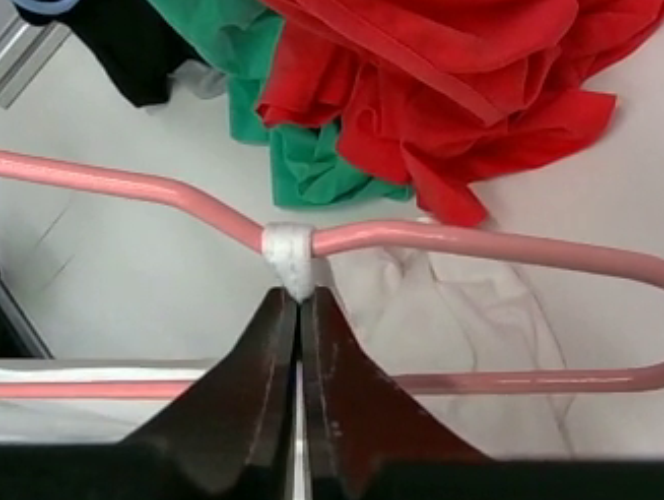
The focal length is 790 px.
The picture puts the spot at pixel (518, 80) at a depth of 397 mm.
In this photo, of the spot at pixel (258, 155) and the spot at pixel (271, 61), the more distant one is the spot at pixel (258, 155).
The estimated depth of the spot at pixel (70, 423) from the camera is 528 mm.
